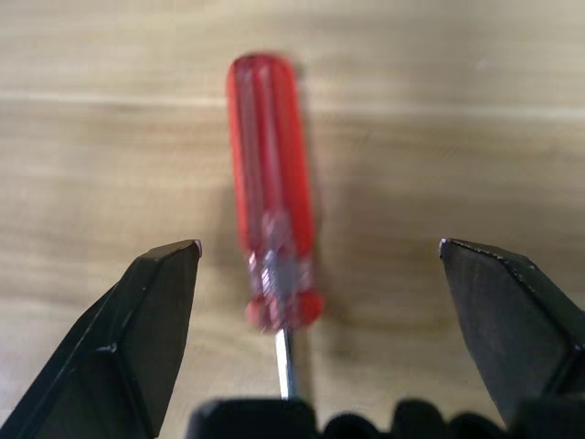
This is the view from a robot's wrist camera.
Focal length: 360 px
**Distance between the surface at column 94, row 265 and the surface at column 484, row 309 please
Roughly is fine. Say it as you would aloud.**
thirteen centimetres

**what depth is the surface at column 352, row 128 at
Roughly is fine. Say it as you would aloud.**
thirteen centimetres

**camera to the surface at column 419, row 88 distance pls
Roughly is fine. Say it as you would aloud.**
thirteen centimetres

